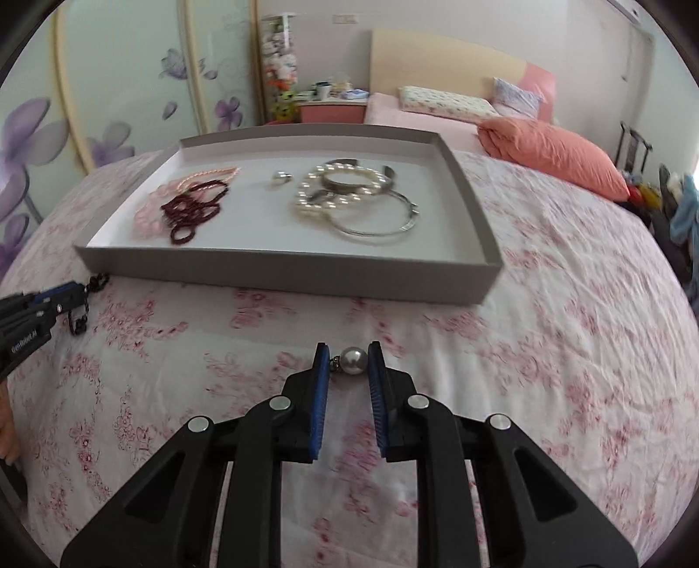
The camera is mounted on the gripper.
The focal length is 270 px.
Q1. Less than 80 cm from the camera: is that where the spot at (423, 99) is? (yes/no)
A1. no

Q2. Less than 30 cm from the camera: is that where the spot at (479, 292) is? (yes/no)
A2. yes

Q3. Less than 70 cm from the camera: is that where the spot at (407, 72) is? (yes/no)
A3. no

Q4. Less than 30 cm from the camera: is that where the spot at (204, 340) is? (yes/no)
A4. yes

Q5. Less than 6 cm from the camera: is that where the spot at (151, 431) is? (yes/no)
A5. no

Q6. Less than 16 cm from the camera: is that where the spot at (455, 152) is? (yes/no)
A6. no

